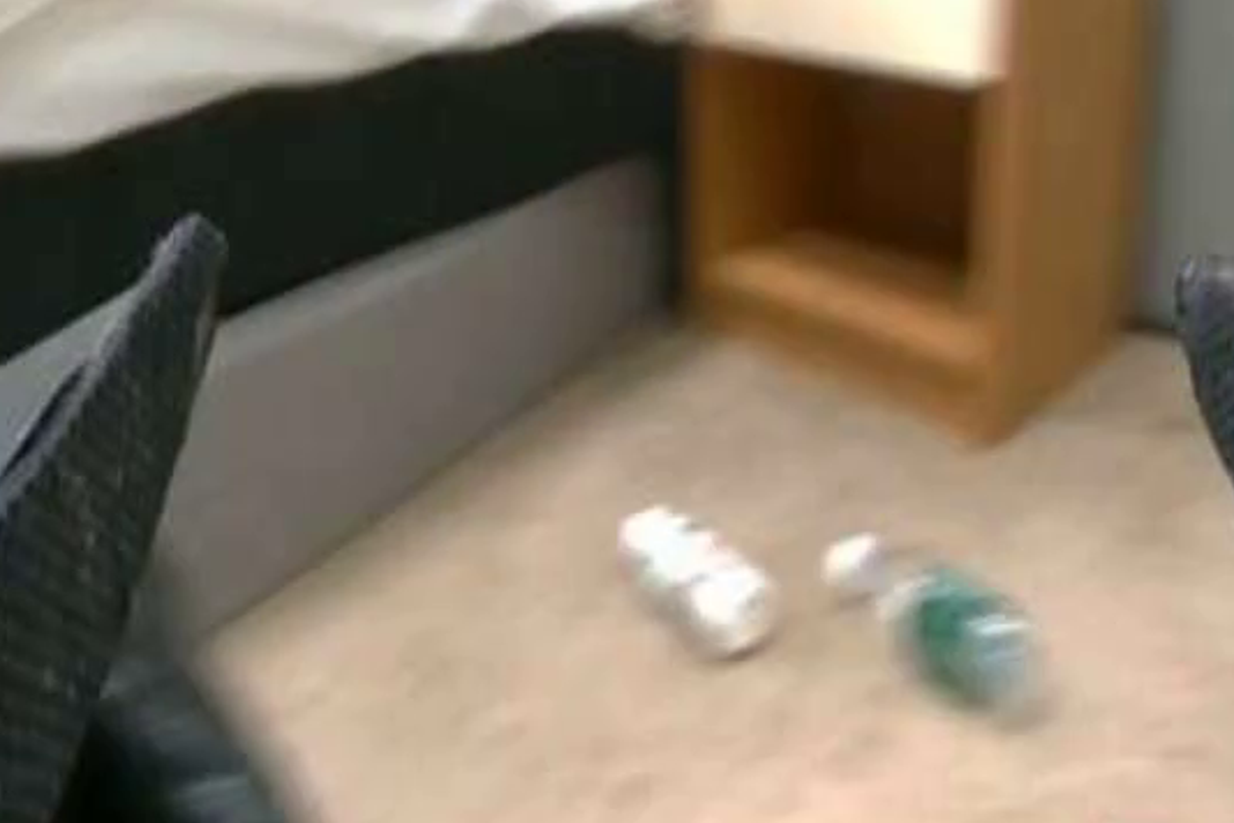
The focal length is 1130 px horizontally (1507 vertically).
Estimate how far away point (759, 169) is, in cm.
140.9
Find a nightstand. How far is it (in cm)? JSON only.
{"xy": [913, 63], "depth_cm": 109.5}
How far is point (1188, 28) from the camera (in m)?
1.252
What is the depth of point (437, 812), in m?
0.755
